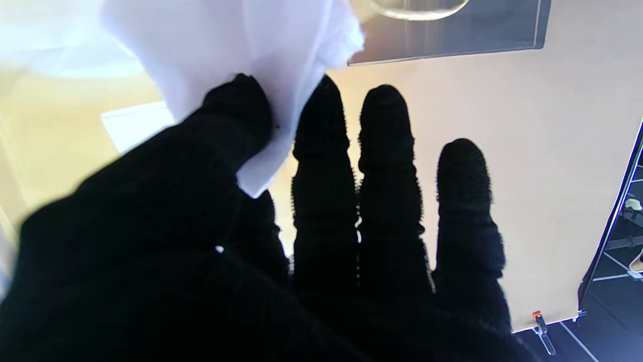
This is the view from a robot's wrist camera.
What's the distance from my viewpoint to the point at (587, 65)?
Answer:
I'd estimate 0.460 meters.
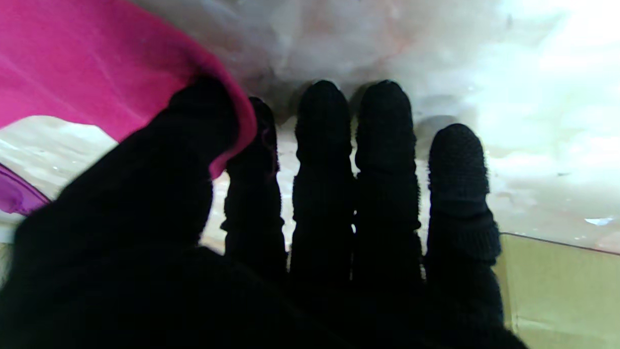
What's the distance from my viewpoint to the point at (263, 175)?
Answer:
I'd estimate 0.110 meters.
